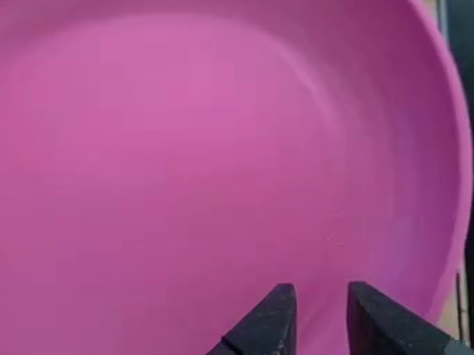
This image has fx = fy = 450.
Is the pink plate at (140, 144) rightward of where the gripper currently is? No.
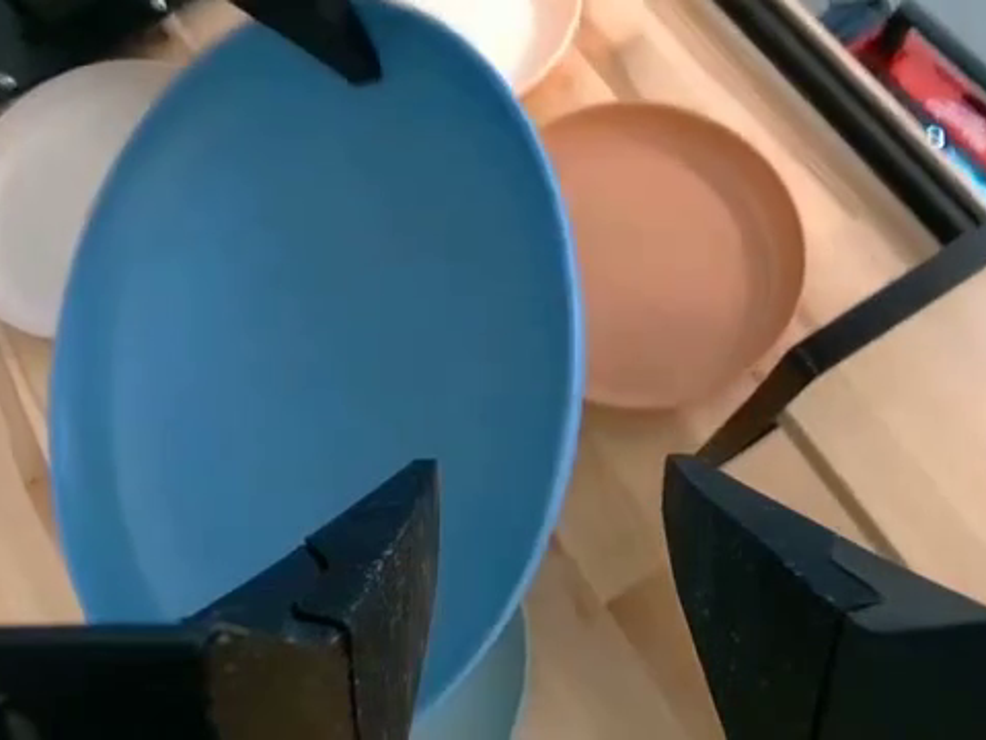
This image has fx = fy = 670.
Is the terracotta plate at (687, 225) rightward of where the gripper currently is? Yes.
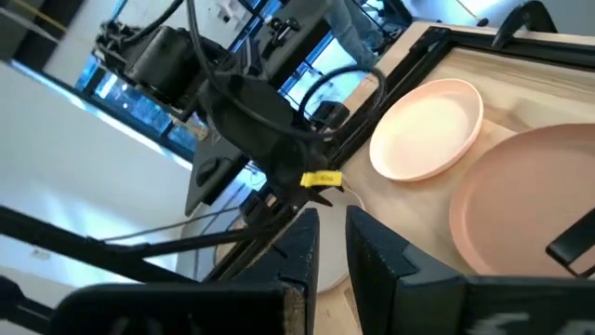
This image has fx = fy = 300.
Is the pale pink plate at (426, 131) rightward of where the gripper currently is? Yes.
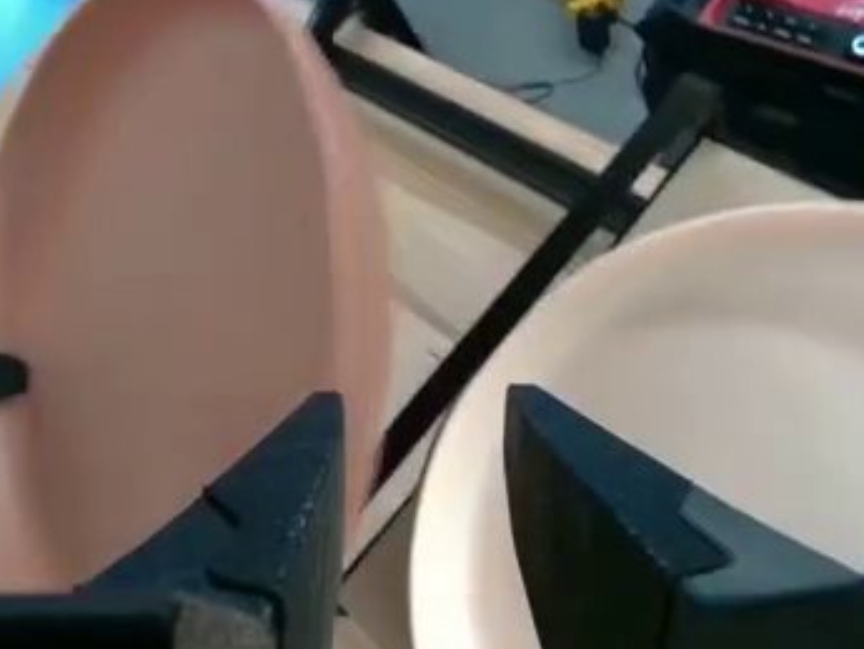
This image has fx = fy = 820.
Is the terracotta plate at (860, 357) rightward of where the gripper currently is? Yes.
